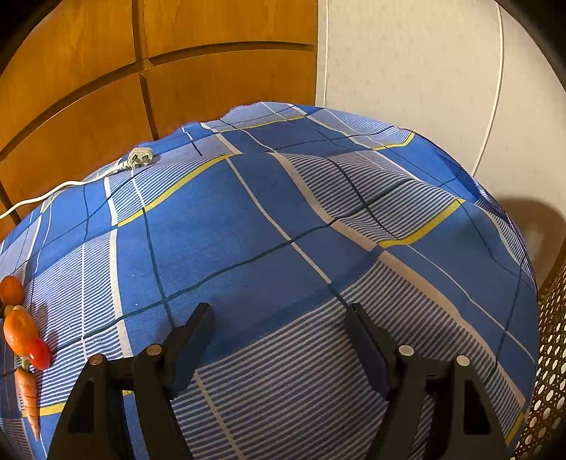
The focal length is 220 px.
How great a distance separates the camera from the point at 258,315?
0.12 m

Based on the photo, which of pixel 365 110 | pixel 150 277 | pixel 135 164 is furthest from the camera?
pixel 365 110

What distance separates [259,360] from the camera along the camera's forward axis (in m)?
0.10

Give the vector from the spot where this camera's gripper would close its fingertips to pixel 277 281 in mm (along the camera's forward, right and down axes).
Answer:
(4, -1, -16)

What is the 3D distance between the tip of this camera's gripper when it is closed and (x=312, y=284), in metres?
0.02

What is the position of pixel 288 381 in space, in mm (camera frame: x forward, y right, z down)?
(93, 5, 67)

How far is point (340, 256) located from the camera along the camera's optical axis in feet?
0.47

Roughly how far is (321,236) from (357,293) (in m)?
0.05

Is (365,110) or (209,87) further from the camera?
(365,110)

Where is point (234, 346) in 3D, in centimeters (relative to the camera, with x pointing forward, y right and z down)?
(10.6, -2.3, 5.3)

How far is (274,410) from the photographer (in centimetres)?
8.3

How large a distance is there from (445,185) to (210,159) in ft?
0.97

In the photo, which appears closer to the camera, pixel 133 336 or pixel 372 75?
pixel 133 336

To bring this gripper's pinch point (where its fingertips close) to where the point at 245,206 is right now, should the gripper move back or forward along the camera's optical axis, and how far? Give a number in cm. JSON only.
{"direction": "forward", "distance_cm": 4.9}

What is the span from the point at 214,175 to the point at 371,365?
0.606 feet

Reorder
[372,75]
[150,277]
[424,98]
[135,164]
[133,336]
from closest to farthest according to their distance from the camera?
[133,336]
[150,277]
[135,164]
[424,98]
[372,75]

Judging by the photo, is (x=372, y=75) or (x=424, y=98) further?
(x=372, y=75)

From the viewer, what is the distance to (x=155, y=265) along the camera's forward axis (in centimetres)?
14.1

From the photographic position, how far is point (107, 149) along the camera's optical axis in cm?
27.8

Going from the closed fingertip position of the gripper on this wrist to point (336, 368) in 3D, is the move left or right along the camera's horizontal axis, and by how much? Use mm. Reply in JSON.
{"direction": "right", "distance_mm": 29}

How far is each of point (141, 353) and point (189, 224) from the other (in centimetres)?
12.1

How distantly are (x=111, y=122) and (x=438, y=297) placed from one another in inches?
19.13

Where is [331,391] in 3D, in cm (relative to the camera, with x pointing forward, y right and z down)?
(8.9, 2.6, 7.2)

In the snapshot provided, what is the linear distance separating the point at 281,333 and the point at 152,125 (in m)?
0.41

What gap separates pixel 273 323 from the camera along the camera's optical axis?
0.378 feet

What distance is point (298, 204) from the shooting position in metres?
0.18

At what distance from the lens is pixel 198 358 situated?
8.4 cm
